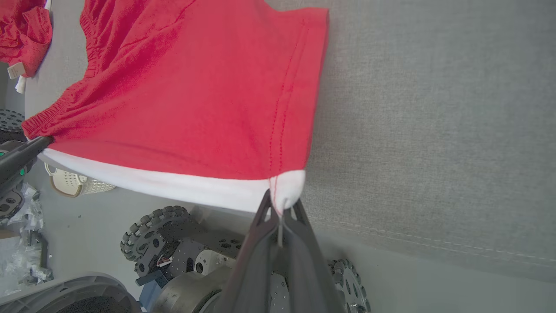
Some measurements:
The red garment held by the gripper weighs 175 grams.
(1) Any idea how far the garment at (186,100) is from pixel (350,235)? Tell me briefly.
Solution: Around 0.18 m, point to point.
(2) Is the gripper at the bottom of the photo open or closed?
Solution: Closed on the fabric.
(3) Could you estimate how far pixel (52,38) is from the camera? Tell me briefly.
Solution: Roughly 0.38 m from the viewpoint.
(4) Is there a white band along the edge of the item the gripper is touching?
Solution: Yes, there is.
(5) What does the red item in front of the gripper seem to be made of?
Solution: It seems to be made of soft knitted fabric.
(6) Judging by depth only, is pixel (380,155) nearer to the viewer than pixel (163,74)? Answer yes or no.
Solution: Yes
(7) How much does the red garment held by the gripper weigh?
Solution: 175 grams
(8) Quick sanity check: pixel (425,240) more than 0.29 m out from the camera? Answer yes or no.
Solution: No
